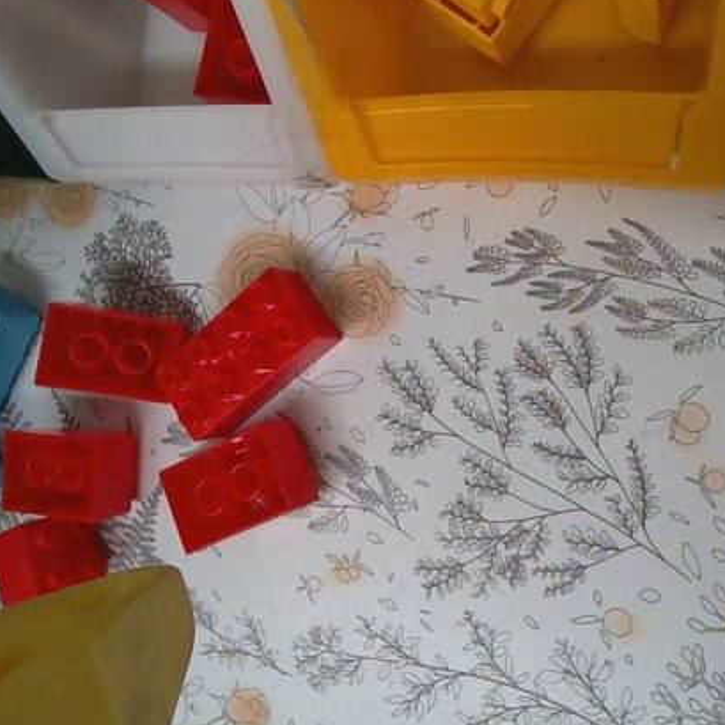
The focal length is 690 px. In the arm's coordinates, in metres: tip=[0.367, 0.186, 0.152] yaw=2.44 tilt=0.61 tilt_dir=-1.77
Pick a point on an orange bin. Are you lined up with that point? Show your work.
Orange bin: pixel (520, 135)
Where the gripper would land, going straight down: (593, 473)
Gap right in the image ≈ -0.012 m
Gap up in the image ≈ 0.098 m
Image right, in the arm's axes = (cos(yaw), sin(yaw)) = (cos(2.44), sin(2.44)) = (-0.764, 0.645)
Image up, in the arm's axes = (-sin(yaw), cos(yaw)) = (-0.645, -0.764)
Move = gap right × image right + gap up × image up = -0.012 × (-0.764, 0.645) + 0.098 × (-0.645, -0.764) = (-0.054, -0.083) m
Goal = tip + move = (0.367, 0.186) + (-0.054, -0.083) = (0.313, 0.103) m
Length of the move = √((-0.054)² + (-0.083)²) = 0.099 m
Lined up (within 0.02 m)? 0.099 ≥ 0.02, so no
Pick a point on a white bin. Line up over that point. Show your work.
White bin: pixel (114, 142)
Where the gripper would land, going straight down: (593, 473)
Gap right in the image ≈ -0.157 m
Gap up in the image ≈ 0.116 m
Image right, in the arm's axes = (cos(yaw), sin(yaw)) = (cos(2.44), sin(2.44)) = (-0.764, 0.645)
Image up, in the arm's axes = (-sin(yaw), cos(yaw)) = (-0.645, -0.764)
Move = gap right × image right + gap up × image up = -0.157 × (-0.764, 0.645) + 0.116 × (-0.645, -0.764) = (0.045, -0.190) m
Goal = tip + move = (0.367, 0.186) + (0.045, -0.190) = (0.412, -0.004) m
Length of the move = √(0.045² + (-0.190)²) = 0.195 m
Already lined up (within 0.02 m)? 0.195 ≥ 0.02, so no
